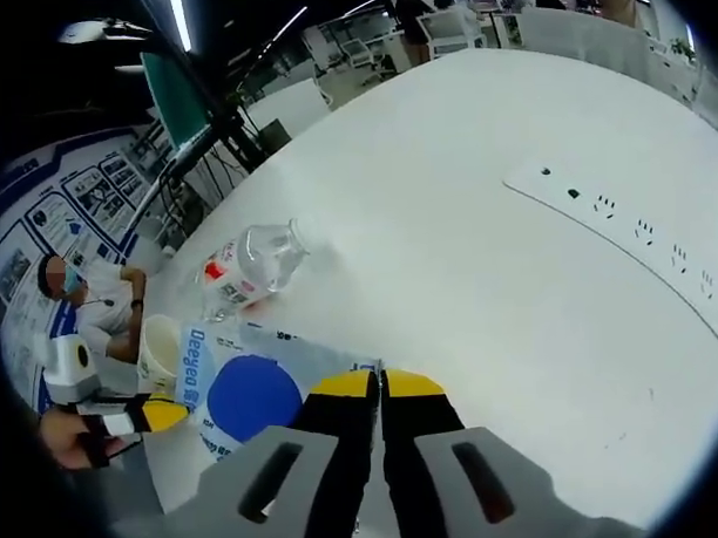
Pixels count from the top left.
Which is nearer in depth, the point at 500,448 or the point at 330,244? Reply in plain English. It looks like the point at 500,448 is nearer.
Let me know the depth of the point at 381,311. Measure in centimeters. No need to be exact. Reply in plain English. Roughly 16 cm.
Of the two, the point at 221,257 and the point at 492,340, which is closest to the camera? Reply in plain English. The point at 492,340 is in front.
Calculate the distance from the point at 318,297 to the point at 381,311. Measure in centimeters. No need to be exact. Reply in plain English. I get 6 cm.
